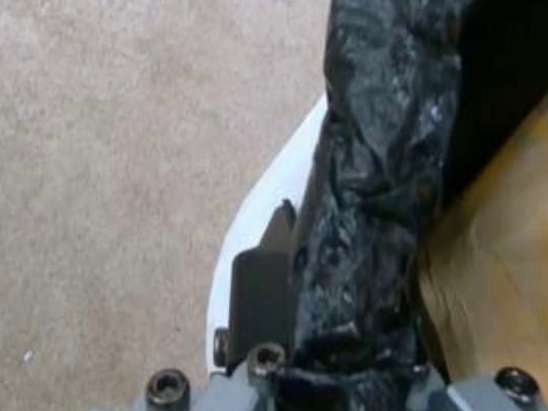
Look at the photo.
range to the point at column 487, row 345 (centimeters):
16
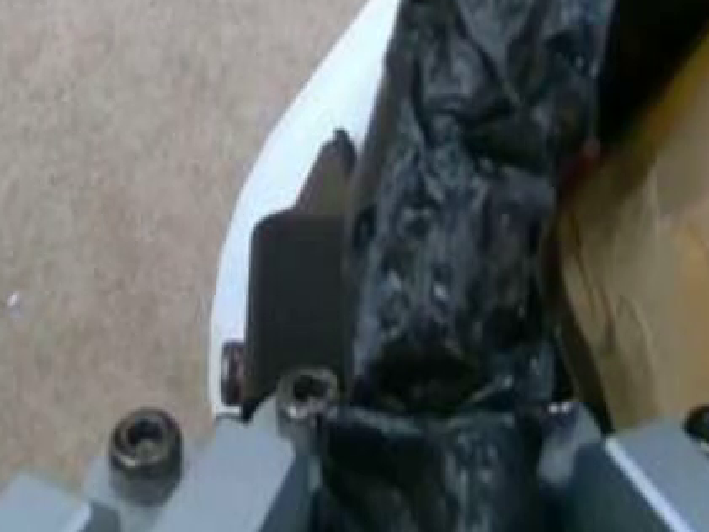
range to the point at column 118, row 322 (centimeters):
51
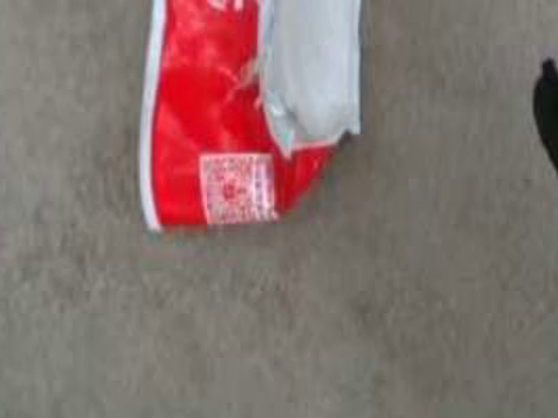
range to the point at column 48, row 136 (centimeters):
32
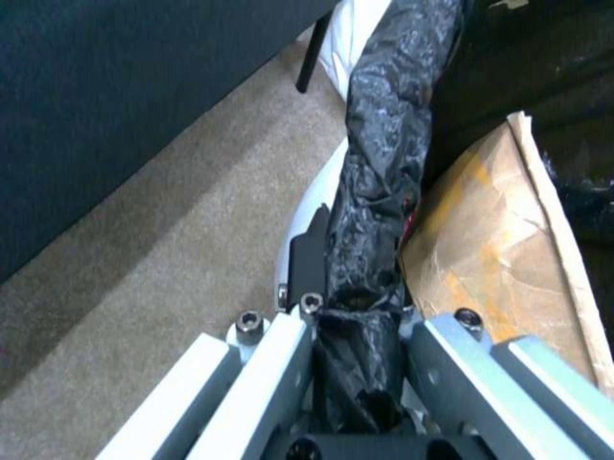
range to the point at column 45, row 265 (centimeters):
43
